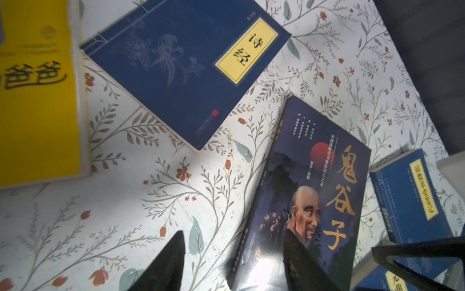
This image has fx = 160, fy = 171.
**Question:** What forward distance along the gripper's pointing direction separates the fingertips from the yellow book located at (44, 140) in centimeters? Tell me briefly.
**Answer:** Roughly 5.1 cm ahead of the tips.

**Question:** By how much should the gripper move forward to bring its tips level with the navy book located at (415, 221) in centimeters? Tell me briefly.
**Answer:** Around 11.8 cm to go.

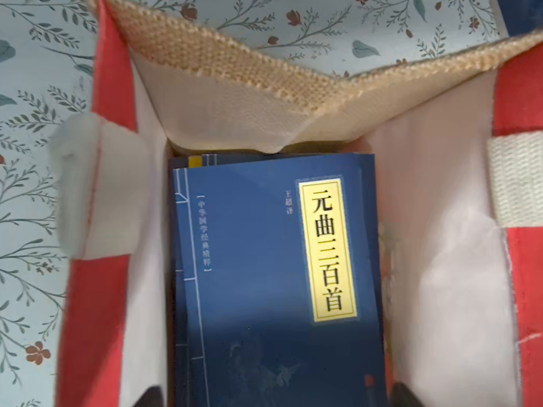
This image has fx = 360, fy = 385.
**Question:** What forward distance along the gripper's pointing direction separates the fingertips from the navy book located at (279, 247) in centimeters? Tell me briefly.
**Answer:** Roughly 13.7 cm ahead of the tips.

**Question:** By how much should the gripper move forward to bring its tips level with the bag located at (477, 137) in centimeters? Tell me briefly.
**Answer:** Around 9.3 cm to go.

